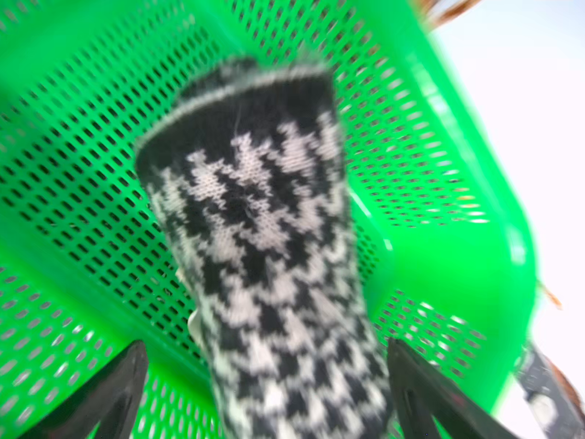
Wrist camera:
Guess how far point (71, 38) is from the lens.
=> About 139 millimeters.
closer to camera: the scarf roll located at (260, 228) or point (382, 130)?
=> The scarf roll located at (260, 228).
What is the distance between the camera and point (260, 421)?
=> About 118 millimeters.
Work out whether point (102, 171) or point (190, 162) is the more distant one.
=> Point (102, 171).
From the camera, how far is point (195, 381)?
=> About 184 millimeters.
